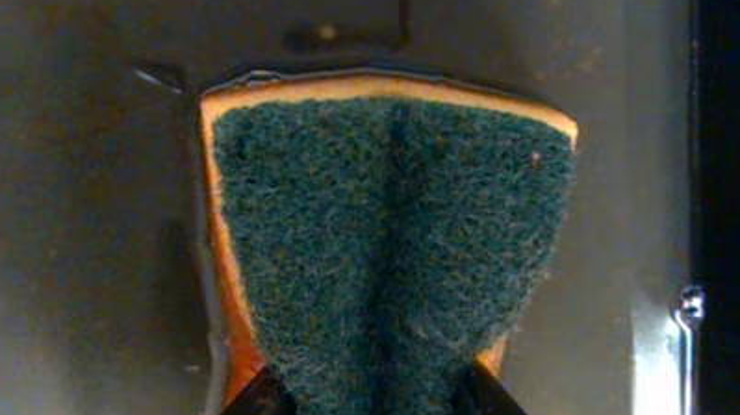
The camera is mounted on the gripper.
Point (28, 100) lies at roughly 9.7cm from the camera.
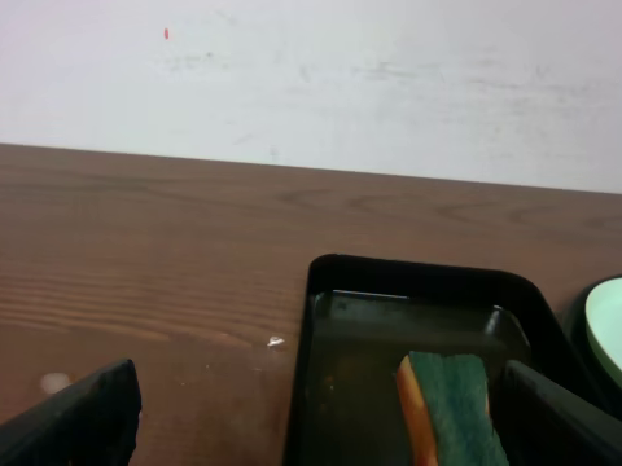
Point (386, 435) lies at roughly 25.6cm from the camera.
